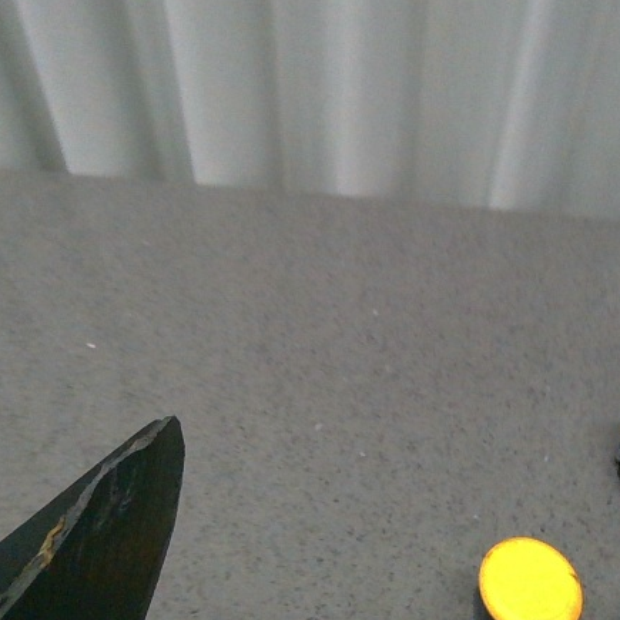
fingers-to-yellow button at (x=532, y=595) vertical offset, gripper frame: Down 132 mm.
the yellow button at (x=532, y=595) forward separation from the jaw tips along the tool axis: 51 mm.
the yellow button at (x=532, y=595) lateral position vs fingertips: Right 56 mm.
